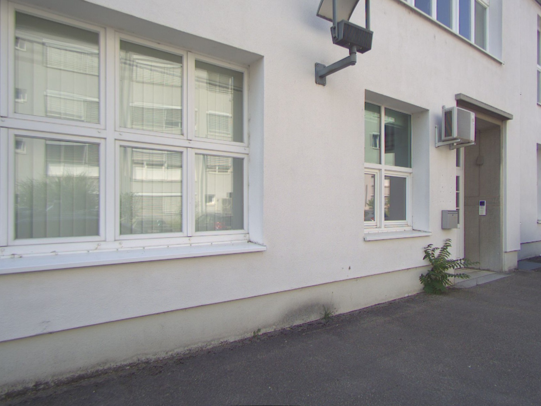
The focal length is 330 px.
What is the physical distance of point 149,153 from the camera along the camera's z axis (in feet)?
12.4

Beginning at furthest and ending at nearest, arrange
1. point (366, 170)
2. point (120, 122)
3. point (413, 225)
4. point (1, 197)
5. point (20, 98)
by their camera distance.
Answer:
point (413, 225) > point (366, 170) > point (120, 122) > point (20, 98) > point (1, 197)

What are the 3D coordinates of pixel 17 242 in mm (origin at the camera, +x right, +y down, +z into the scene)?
(-2138, 316, 2803)

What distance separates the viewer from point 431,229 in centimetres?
599

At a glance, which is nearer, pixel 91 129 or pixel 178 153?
pixel 91 129

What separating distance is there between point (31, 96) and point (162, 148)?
1.24 meters

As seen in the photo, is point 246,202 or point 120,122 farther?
point 246,202

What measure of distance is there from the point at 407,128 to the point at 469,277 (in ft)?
11.0

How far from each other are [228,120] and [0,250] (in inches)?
107

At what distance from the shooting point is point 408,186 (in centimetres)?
617

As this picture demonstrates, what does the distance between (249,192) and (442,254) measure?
4.21m

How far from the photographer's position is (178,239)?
11.9 ft

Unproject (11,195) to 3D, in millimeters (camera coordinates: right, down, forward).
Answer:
(-2348, -66, 3009)

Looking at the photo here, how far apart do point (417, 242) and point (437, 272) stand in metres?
0.74

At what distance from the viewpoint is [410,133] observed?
20.1ft

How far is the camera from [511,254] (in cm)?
820

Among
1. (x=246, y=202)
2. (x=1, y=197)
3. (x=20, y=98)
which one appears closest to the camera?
(x=1, y=197)

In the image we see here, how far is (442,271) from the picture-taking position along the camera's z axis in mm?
6170

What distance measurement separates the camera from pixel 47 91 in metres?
3.17

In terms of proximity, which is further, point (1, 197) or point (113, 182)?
point (113, 182)

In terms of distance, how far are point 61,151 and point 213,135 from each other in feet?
5.51

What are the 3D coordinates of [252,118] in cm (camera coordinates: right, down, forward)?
(-22, -97, 396)

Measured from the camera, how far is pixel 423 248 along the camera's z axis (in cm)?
585
